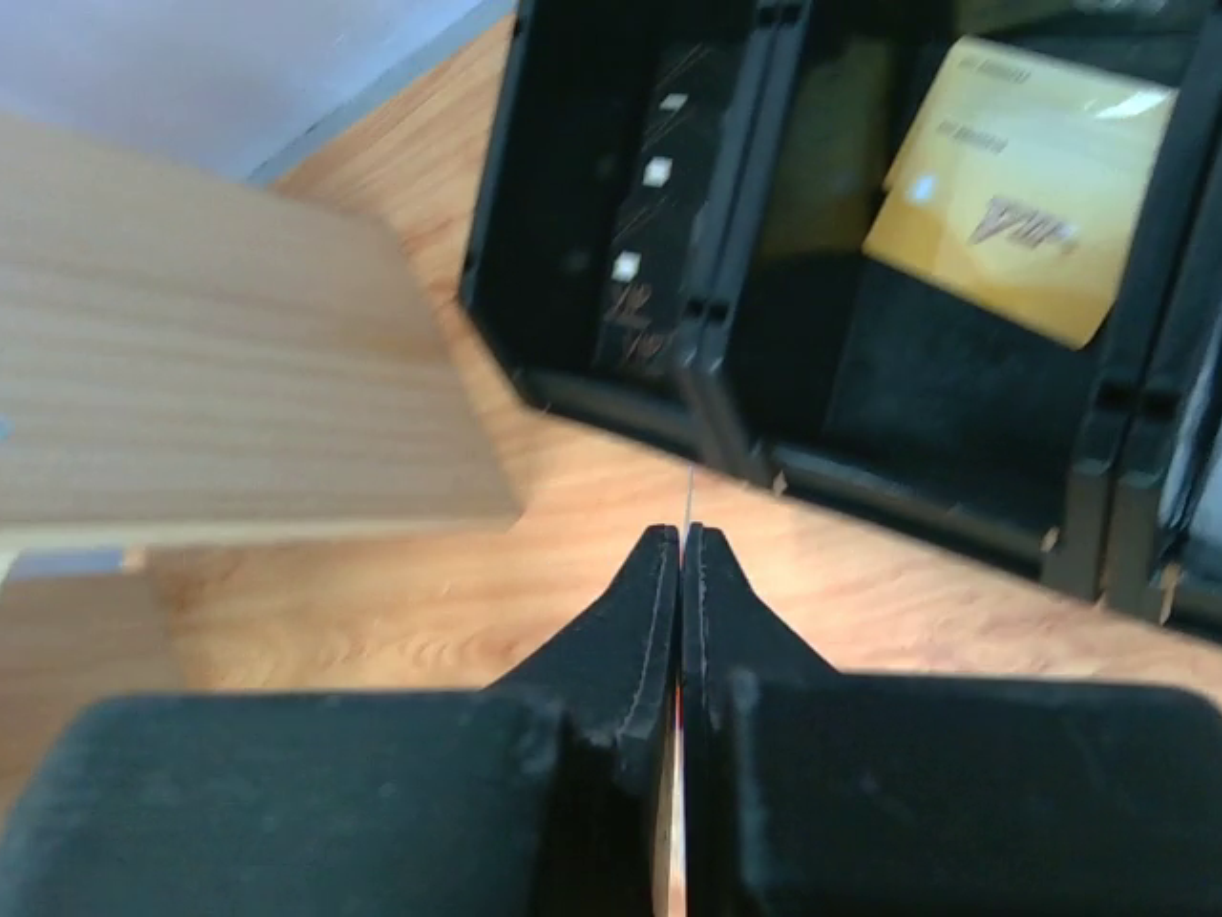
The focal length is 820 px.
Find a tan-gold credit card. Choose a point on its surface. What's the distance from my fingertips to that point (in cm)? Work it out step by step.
Where the fingertips would meet: at (646, 553), depth ≈ 14.9 cm
Tan-gold credit card: at (1005, 224), depth ≈ 27.1 cm
Ahead = object depth - fingertip depth = 27.1 - 14.9 = 12.2 cm
Right of the fingertips ≈ 11.4 cm
Down from the fingertips ≈ -9.4 cm
Total distance = √(ahead² + right² + down²) = √(12.2² + 11.4² + (-9.4)²) = 19.2 cm
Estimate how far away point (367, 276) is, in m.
0.435
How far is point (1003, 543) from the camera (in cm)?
23.9
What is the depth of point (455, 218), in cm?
45.3
